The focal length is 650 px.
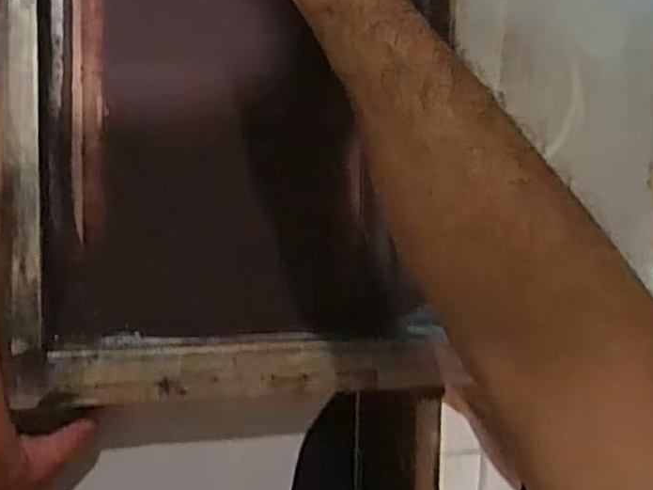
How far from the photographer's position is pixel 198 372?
46.6 centimetres

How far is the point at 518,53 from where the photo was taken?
0.534 metres

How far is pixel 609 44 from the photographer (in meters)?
0.558

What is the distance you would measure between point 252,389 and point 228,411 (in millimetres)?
28

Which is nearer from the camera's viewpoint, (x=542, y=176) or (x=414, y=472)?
(x=542, y=176)

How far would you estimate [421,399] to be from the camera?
1.848 feet

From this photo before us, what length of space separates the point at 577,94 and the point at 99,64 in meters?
0.379

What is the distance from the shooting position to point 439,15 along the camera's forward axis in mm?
505

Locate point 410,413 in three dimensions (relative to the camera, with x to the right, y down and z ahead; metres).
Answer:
(0.060, 0.128, 0.563)

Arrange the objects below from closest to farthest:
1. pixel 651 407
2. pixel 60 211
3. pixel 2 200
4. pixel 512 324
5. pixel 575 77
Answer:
pixel 651 407 < pixel 512 324 < pixel 2 200 < pixel 60 211 < pixel 575 77

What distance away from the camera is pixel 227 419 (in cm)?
50.3

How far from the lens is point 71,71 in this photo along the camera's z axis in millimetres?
430

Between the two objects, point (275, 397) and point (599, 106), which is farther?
point (599, 106)

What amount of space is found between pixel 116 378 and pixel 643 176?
45.1 centimetres

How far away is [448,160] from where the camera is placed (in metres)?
0.318

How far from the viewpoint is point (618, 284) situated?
293 millimetres

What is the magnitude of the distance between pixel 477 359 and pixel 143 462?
437 mm

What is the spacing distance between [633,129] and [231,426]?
403 mm

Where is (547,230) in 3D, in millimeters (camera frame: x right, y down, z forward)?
(90, -8, 301)

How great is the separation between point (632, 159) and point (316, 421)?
33.7cm

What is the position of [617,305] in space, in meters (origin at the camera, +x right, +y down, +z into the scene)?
(0.110, 0.021, 0.288)

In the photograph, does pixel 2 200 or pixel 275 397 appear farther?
pixel 275 397

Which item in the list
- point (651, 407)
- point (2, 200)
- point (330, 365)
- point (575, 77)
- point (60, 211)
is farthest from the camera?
point (575, 77)
